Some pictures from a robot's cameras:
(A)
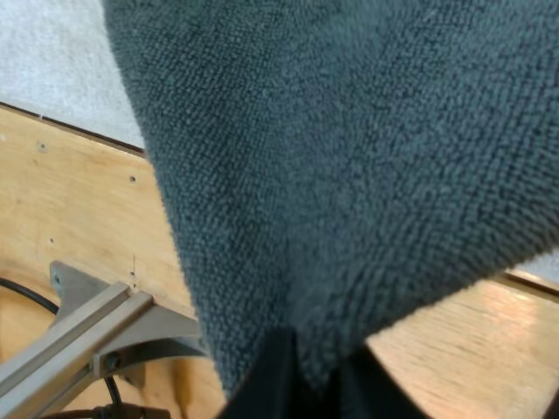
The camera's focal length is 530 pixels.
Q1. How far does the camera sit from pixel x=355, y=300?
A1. Approx. 103 millimeters

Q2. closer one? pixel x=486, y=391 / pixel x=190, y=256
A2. Pixel x=190, y=256

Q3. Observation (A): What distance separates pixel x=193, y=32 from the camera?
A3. Approx. 183 millimeters

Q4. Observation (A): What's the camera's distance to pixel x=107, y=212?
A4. Approx. 339 millimeters

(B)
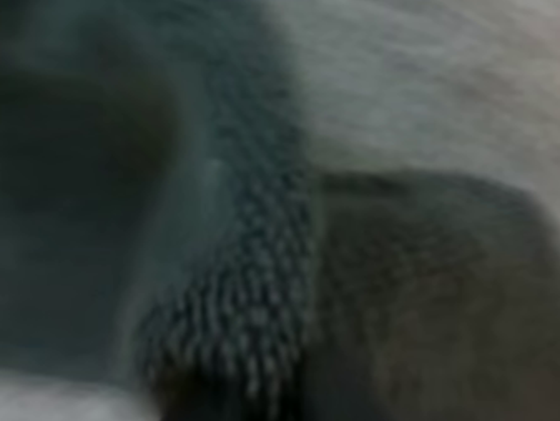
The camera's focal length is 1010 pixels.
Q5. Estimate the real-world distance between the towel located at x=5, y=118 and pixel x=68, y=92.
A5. Approx. 19 millimeters

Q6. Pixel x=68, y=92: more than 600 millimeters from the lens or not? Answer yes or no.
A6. No

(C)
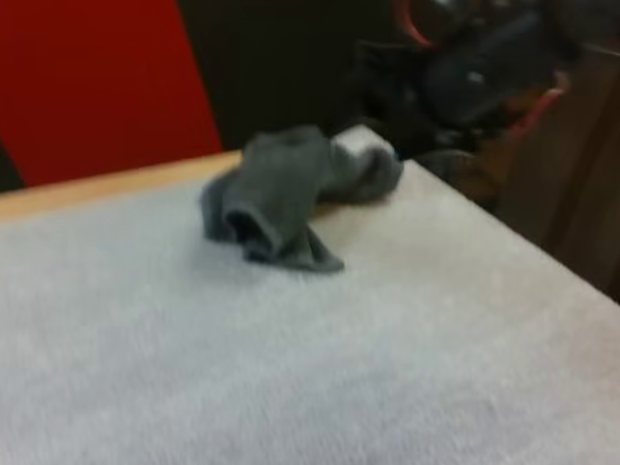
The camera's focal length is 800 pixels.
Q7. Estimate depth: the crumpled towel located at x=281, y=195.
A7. Approx. 478 millimeters

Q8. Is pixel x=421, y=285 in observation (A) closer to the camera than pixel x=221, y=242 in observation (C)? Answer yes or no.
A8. Yes

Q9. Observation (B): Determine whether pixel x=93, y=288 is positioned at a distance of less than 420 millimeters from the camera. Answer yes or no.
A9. Yes

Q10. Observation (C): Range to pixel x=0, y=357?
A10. Approx. 395 millimeters

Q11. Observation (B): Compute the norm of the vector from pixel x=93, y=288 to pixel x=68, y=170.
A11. Approx. 31 millimeters

